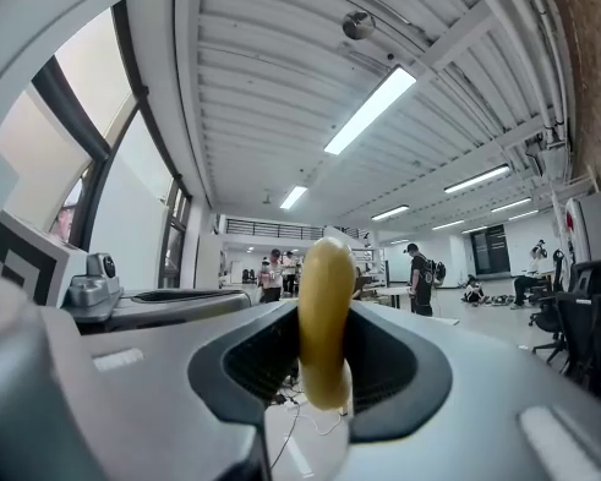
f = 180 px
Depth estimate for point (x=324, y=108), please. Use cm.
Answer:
Depth: 151.5 cm.
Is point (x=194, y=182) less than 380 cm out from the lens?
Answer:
Yep.
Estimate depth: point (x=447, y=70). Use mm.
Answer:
About 846 mm from the camera.
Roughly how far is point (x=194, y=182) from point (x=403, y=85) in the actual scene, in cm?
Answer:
Best guess: 301.9 cm.
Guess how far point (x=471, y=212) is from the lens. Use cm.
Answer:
I'd say 356.9 cm.
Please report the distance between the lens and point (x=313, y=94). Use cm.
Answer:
The camera is 136.1 cm from point (x=313, y=94).
